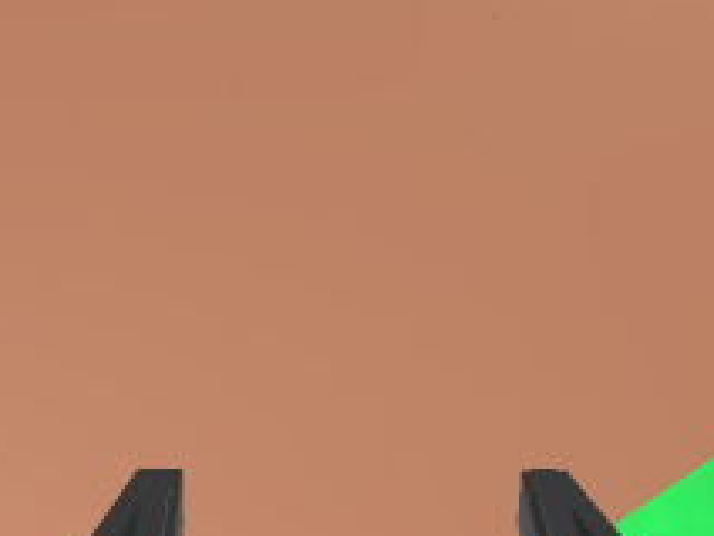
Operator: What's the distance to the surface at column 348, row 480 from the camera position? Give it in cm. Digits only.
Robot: 36.2
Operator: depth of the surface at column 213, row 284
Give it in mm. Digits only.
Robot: 349
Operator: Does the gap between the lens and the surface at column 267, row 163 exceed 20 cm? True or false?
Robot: True.
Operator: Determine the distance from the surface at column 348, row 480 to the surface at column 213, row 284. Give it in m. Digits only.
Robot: 0.063
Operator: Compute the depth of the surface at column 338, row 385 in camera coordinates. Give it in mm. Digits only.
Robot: 358
